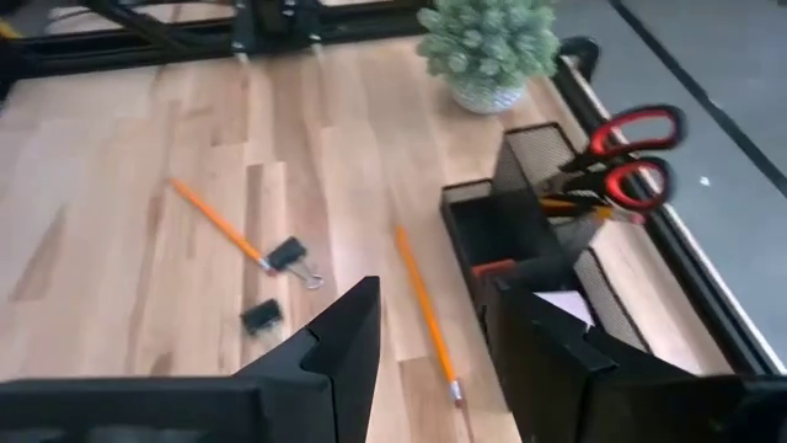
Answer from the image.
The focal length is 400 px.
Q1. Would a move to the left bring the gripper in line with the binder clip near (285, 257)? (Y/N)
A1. Y

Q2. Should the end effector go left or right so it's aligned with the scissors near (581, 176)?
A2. Right

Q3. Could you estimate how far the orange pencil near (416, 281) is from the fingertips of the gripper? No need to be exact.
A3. 265 millimeters

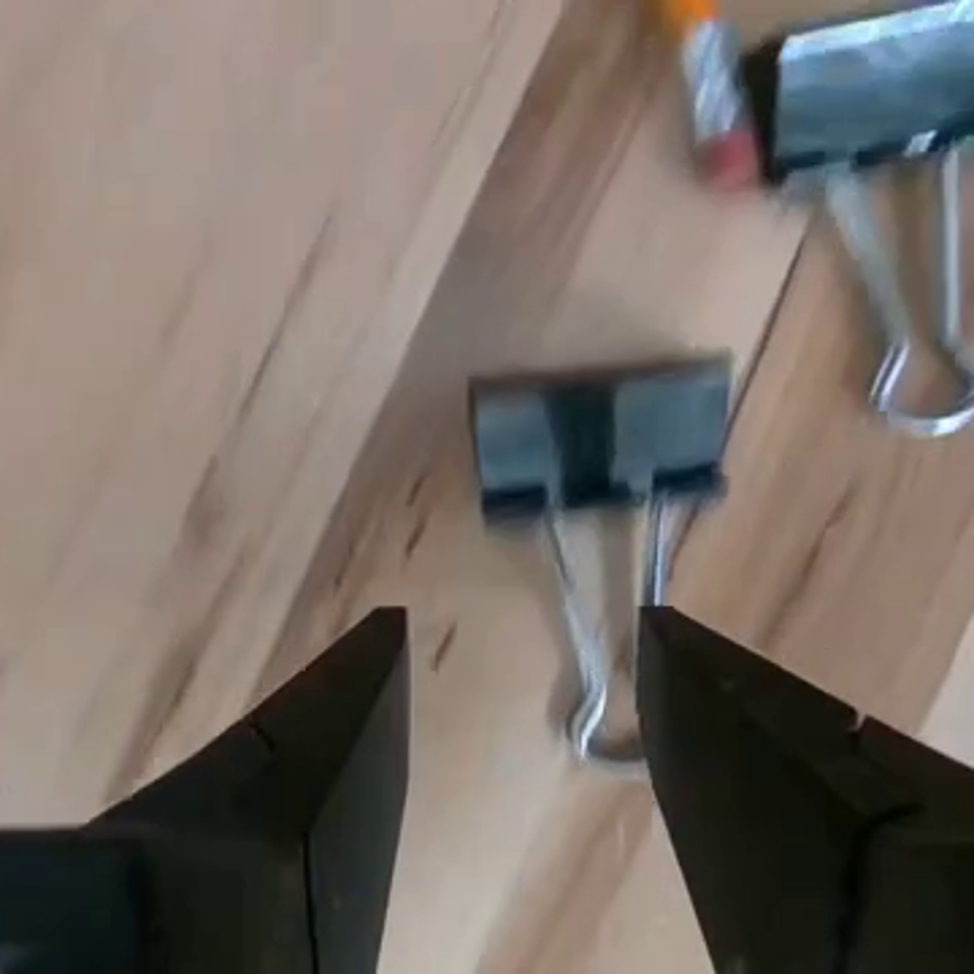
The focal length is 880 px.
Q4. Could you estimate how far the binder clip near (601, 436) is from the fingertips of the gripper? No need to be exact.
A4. 28 millimeters

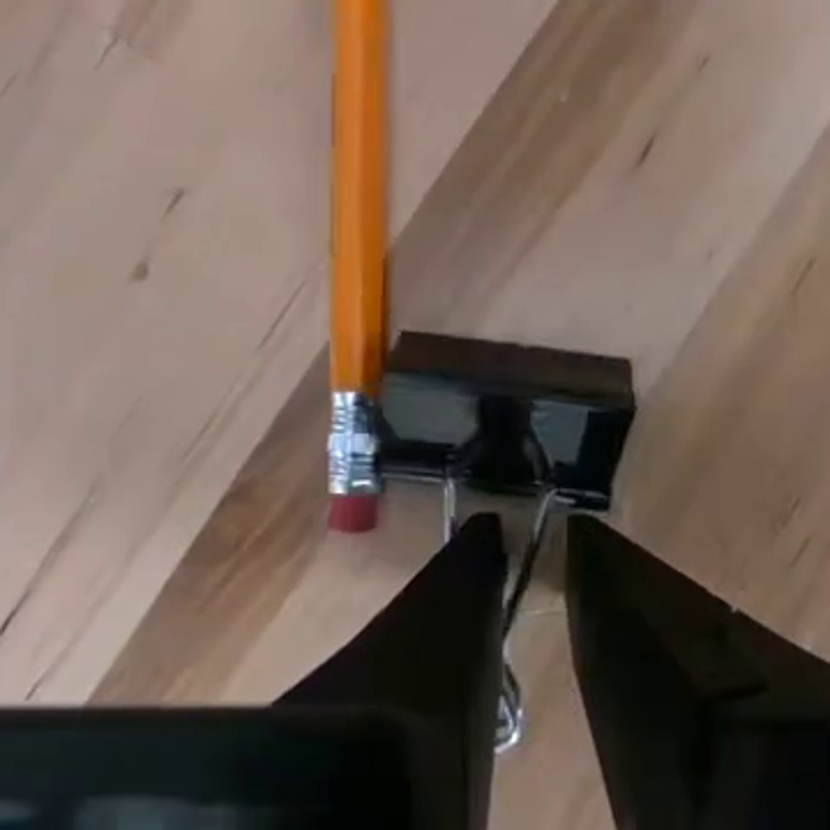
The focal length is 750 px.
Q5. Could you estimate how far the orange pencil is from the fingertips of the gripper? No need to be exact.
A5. 47 millimeters

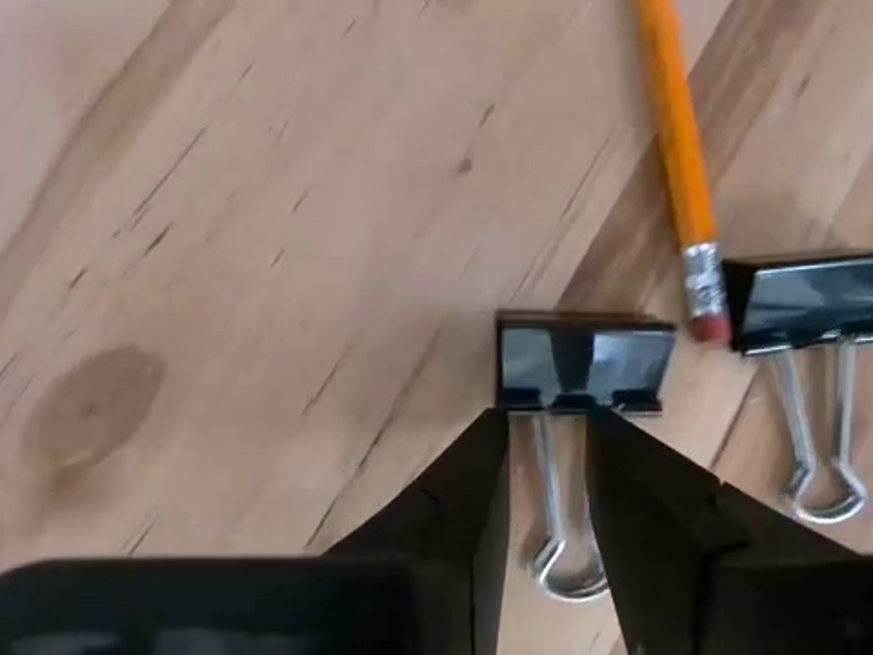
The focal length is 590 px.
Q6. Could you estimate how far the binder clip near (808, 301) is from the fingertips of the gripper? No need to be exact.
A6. 55 millimeters

